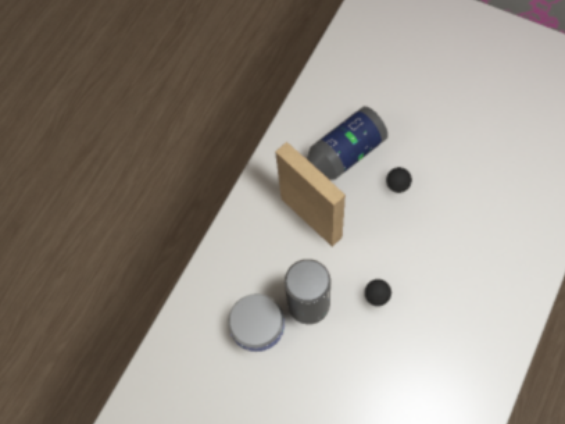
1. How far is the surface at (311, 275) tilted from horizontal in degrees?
0 degrees.
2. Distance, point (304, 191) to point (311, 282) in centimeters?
14.4 centimetres.
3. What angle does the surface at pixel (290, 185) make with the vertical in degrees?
0 degrees.
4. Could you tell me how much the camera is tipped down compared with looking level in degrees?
65 degrees.
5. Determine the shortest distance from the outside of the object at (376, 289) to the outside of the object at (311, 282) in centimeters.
5.3 centimetres.
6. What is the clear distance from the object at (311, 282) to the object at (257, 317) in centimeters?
1.1 centimetres.
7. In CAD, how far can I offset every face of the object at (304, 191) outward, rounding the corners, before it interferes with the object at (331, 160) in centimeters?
1.1 centimetres.
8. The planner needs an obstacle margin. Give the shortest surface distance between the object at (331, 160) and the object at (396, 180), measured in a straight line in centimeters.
4.6 centimetres.
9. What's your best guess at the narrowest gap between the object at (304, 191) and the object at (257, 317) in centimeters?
13.2 centimetres.
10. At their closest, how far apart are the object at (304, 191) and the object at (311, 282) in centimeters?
7.1 centimetres.
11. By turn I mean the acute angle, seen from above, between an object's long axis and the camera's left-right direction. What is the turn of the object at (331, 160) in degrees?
40 degrees.
